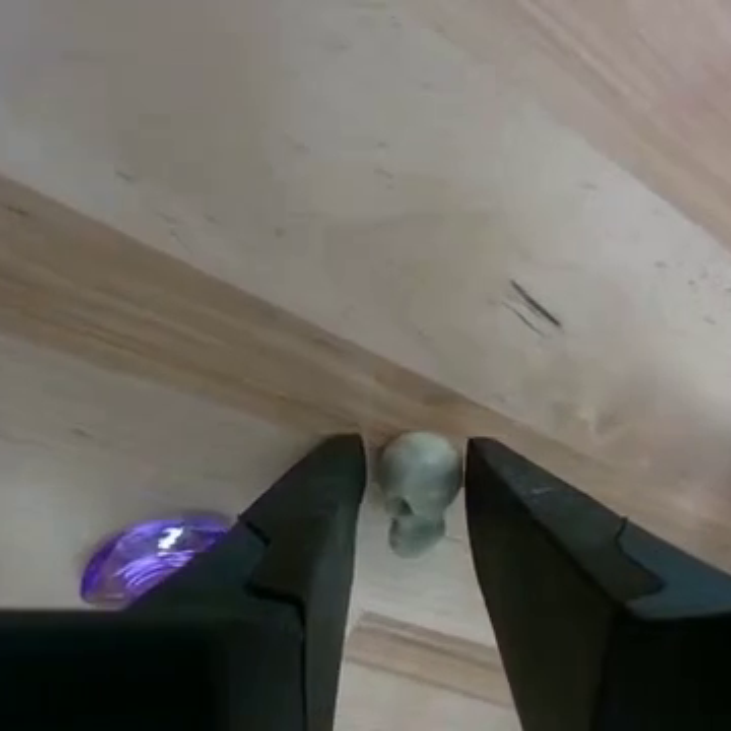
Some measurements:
* **EE-frame delta to the pale grey skull trinket:** left: 0.001 m; down: 0.000 m; back: 0.002 m
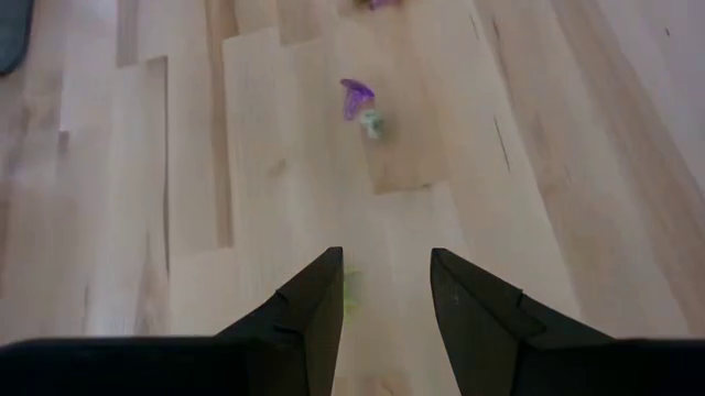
* **EE-frame delta to the lime-green trinket at column 351, row 290:** left: 0.012 m; down: 0.057 m; forward: 0.070 m
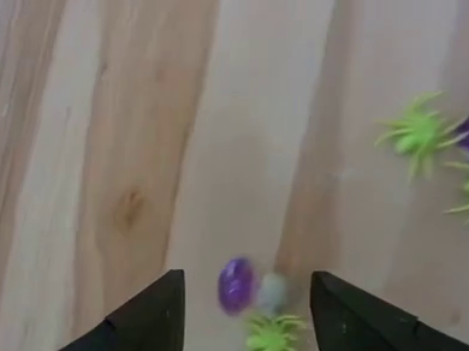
* **EE-frame delta to the lime-green spider at column 274, row 341:** right: 0.016 m; down: 0.051 m; forward: 0.043 m
